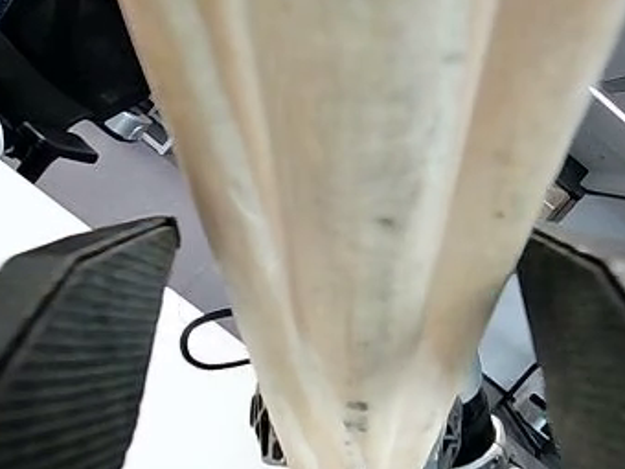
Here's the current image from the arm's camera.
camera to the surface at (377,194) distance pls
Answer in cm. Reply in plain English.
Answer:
In this image, the depth of the surface at (377,194) is roughly 7.1 centimeters.
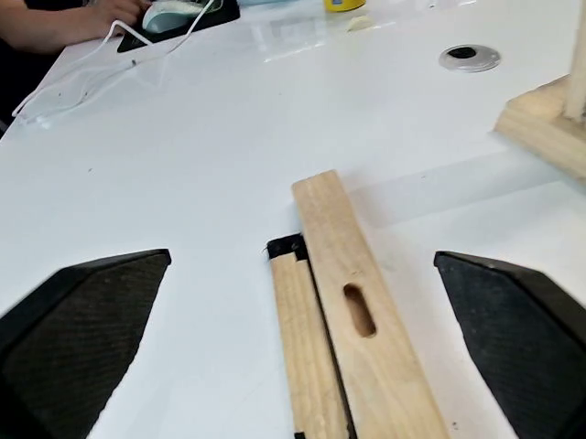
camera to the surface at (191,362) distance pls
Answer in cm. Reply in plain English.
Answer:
In this image, the depth of the surface at (191,362) is roughly 15.8 centimeters.
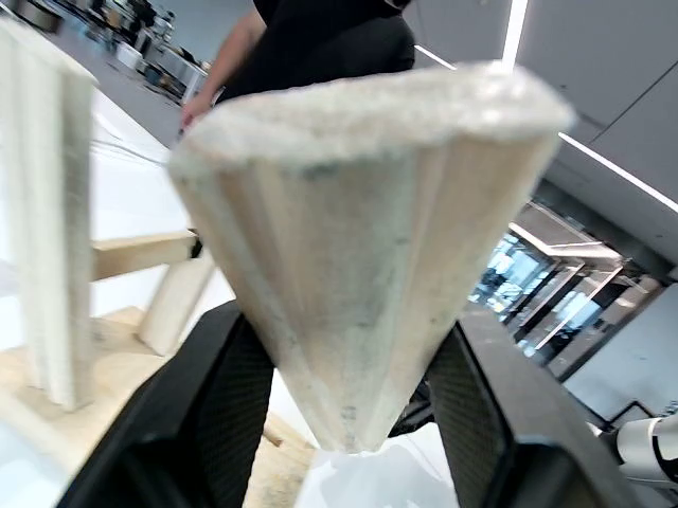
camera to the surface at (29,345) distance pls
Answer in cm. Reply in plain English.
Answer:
In this image, the depth of the surface at (29,345) is roughly 20.4 centimeters.
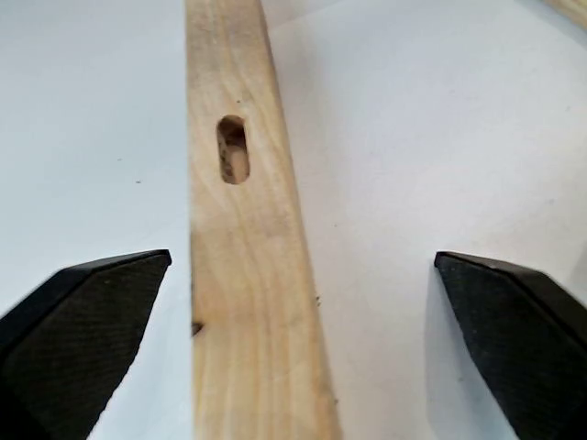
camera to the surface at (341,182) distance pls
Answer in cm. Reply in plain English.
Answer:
In this image, the depth of the surface at (341,182) is roughly 11.2 centimeters.
